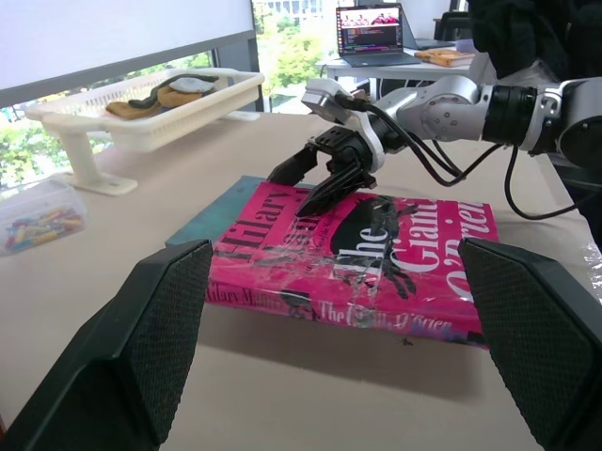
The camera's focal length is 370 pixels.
The estimated distance from the laptop located at (372, 32) to the surface at (419, 219) is 49.1 inches.
The estimated distance from the surface at (488, 235) to the surface at (30, 197) is 23.3 inches.
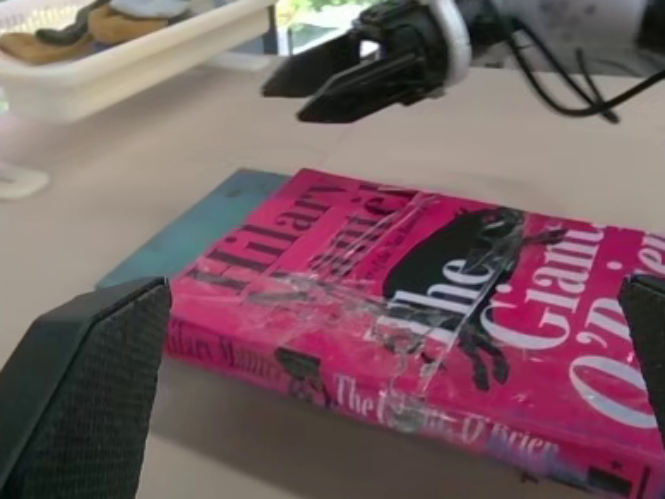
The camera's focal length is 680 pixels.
The estimated distance from the surface at (420, 247) to the book located at (446, 321) is 2.4 inches.
The estimated distance from the surface at (355, 76) to the surface at (359, 366) is 7.4 inches.
